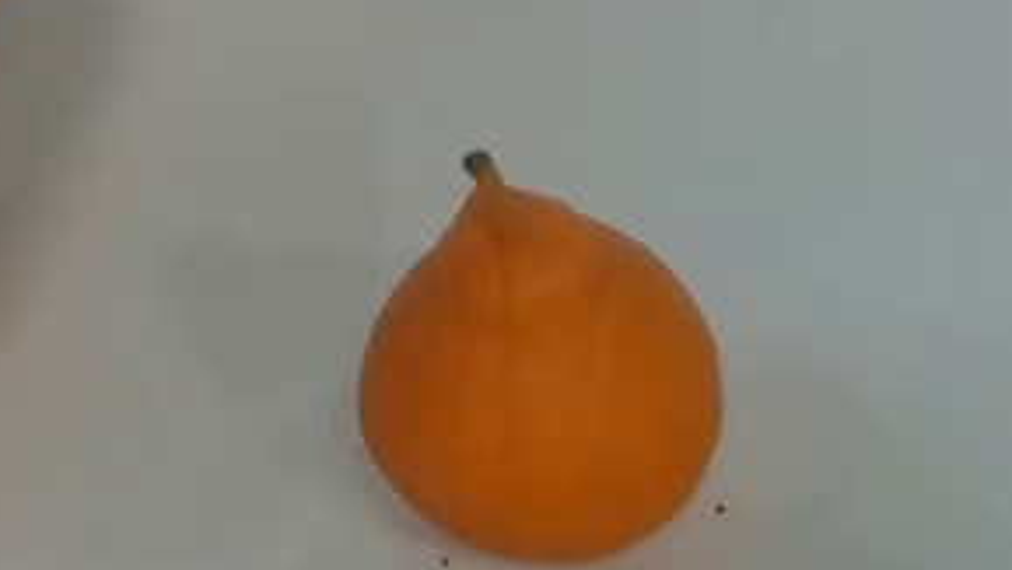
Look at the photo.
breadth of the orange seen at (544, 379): 8.1cm
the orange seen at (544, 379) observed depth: 44.6cm
